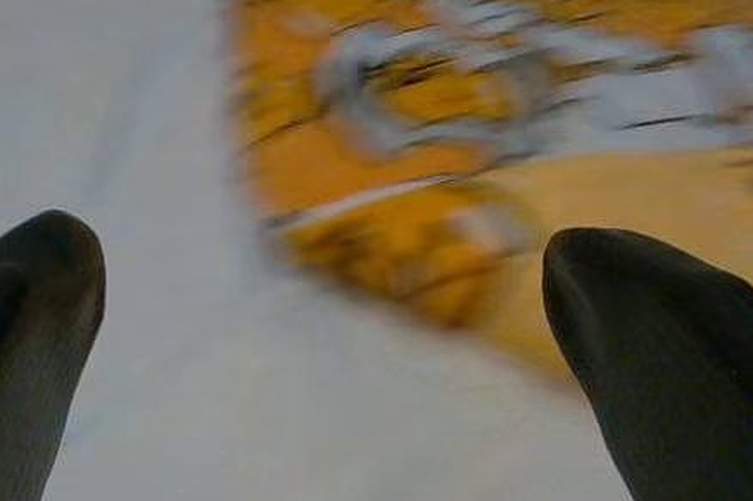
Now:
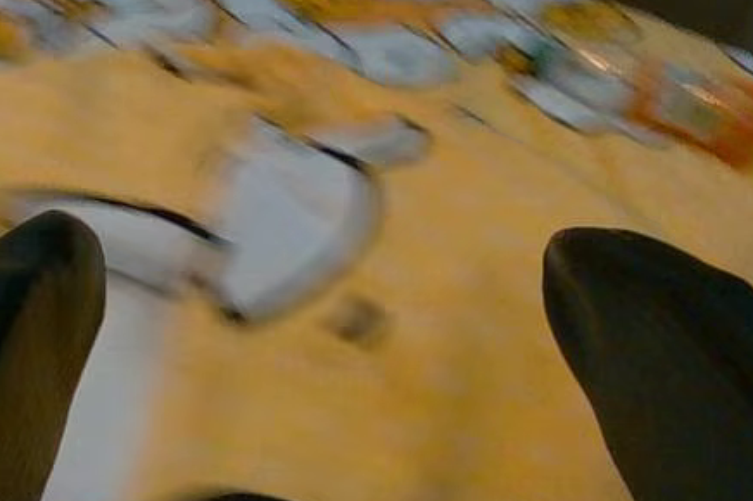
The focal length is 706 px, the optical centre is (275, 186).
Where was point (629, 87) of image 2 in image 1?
out of view
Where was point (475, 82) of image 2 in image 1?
out of view
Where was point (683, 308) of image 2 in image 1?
on the gripper
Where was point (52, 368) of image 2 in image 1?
on the gripper
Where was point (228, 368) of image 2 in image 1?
out of view
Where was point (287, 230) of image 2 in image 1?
out of view
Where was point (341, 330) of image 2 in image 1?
out of view
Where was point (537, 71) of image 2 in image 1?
out of view
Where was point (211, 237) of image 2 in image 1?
out of view
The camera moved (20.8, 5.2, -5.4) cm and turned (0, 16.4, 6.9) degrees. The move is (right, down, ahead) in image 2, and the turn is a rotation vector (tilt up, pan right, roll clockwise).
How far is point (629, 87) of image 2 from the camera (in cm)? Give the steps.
In image 1: out of view, so can't triangulate
Depth ~ 54.1 cm
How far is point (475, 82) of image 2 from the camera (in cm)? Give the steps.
In image 1: out of view, so can't triangulate
Depth ~ 55.1 cm
